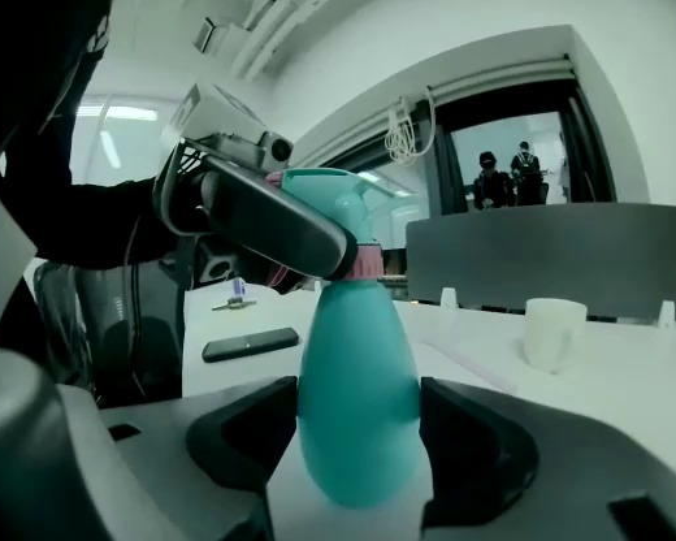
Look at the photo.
camera to the teal spray bottle @ x=358, y=390 distance pls
I need it in cm. Reply in plain English.
About 6.9 cm from the camera.

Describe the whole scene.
A gripper's dark jaws are around a teal spray bottle in front of a white table, with another gripper-like device near the bottle's top. A white mug and a dark flat object sit on the table, and a grey panel stands behind it. Farther back, two people in dark clothing are visible through or reflected in a window, and a coiled white cable hangs on the wall.

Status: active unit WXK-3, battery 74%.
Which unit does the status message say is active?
The active unit is WXK-3.

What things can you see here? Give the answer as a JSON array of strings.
["spray bottle", "white mug", "white table", "dark flat oblong object", "grey panel", "coiled white cable", "window", "people", "gripper jaws"]

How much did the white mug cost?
I can't tell the mug's price from the photo.

